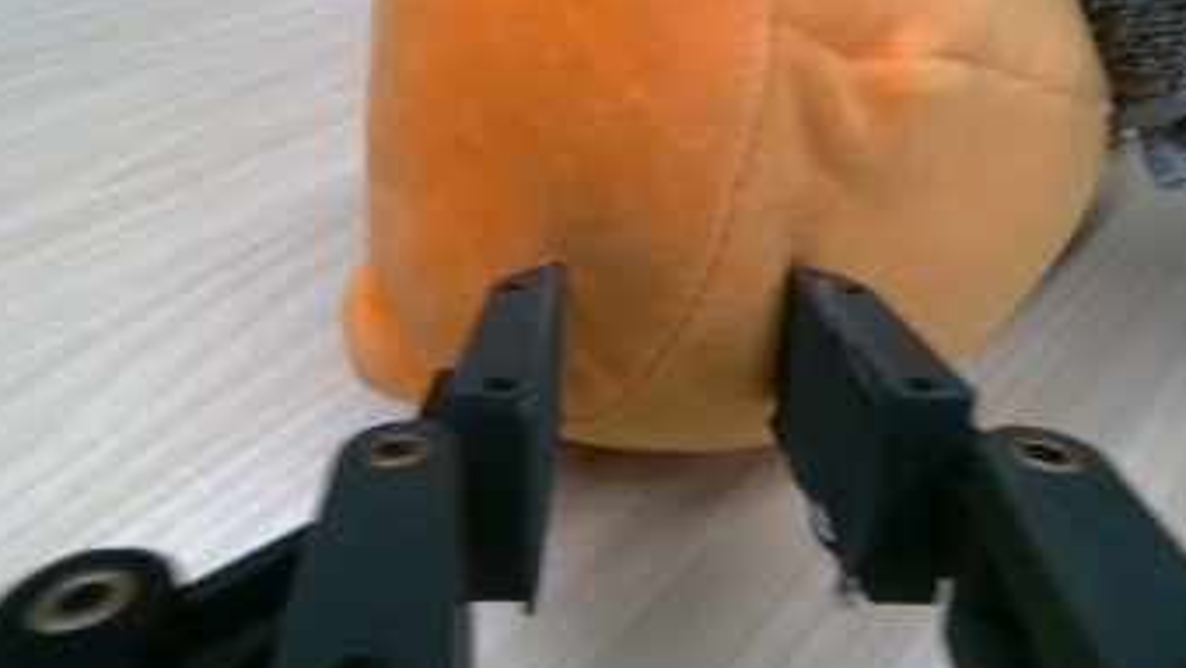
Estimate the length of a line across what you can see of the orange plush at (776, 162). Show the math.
True size ≈ 12.5 cm
Endpoints: (369, 162), (1100, 162)
Size in pixels = 1100 − 369 = 731 px
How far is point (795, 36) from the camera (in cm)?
10.4
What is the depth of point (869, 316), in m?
0.09
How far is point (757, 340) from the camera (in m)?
0.10
